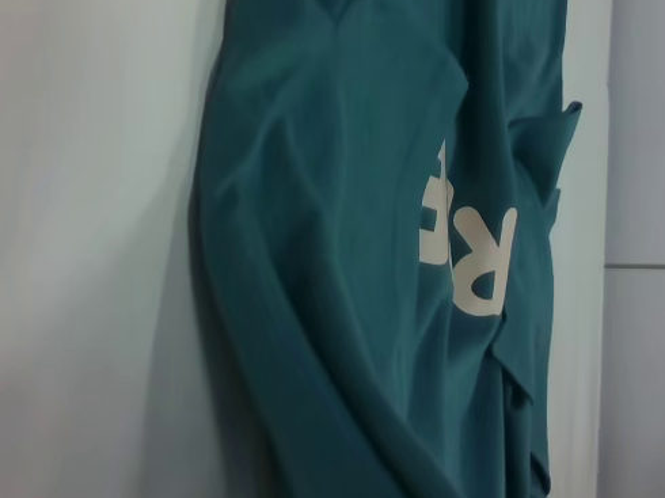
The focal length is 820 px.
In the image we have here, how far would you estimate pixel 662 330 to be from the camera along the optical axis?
91.5cm

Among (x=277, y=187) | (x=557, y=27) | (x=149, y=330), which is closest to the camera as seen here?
(x=149, y=330)

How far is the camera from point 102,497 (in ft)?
0.571

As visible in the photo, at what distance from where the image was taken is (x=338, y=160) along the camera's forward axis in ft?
0.801

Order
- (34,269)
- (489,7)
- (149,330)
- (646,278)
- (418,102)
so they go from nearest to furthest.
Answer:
(34,269) → (149,330) → (418,102) → (489,7) → (646,278)

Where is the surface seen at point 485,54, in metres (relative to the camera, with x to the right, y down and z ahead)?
(0.070, -0.090, 0.386)

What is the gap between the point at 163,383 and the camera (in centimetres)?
19.3

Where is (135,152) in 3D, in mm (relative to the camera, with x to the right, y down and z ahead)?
(-44, -22, 183)

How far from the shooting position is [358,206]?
10.54 inches

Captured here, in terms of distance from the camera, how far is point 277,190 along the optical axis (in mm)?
219

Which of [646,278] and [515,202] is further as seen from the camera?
[646,278]

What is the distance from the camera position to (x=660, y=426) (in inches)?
35.36

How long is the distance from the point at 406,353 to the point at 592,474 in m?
0.611

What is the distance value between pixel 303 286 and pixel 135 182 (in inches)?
2.23

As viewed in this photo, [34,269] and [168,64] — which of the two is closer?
[34,269]

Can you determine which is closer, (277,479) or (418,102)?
(277,479)

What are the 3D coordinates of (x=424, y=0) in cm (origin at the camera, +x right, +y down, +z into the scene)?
(3.8, -10.5, 35.0)

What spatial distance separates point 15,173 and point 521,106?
38.9 centimetres

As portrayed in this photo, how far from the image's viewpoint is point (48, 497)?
160 mm

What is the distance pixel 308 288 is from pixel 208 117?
52mm

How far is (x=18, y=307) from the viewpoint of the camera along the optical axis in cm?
15.2

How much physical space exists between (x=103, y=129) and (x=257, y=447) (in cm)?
10.5

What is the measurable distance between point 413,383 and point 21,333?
0.193 meters
